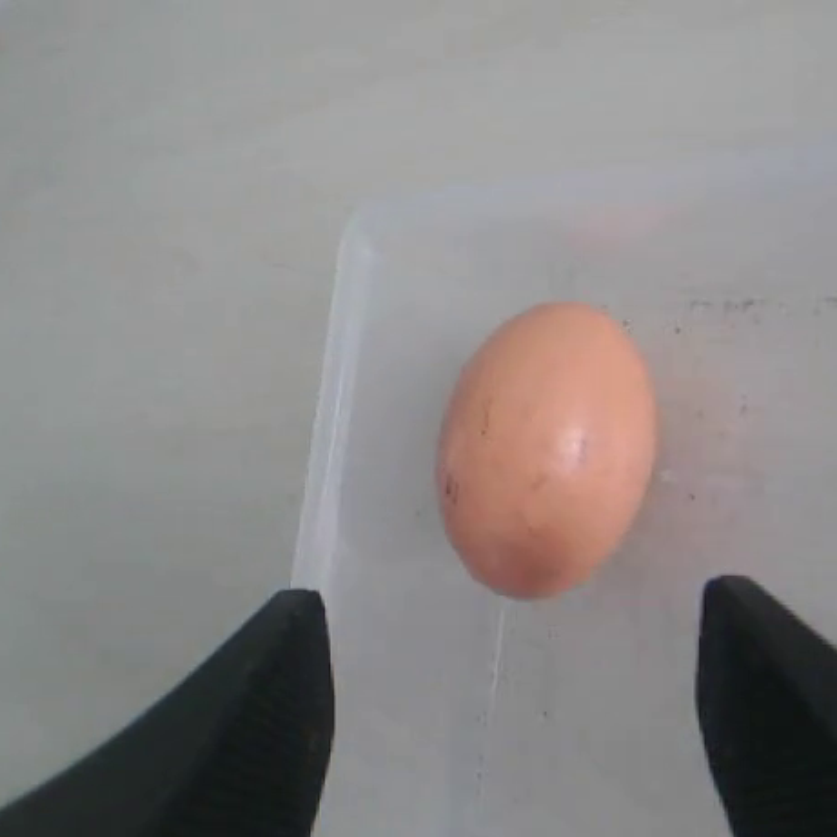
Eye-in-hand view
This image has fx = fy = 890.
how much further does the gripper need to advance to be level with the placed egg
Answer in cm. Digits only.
4.4
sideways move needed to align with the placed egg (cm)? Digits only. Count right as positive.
0.8
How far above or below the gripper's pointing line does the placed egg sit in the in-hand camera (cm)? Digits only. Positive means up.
1.5
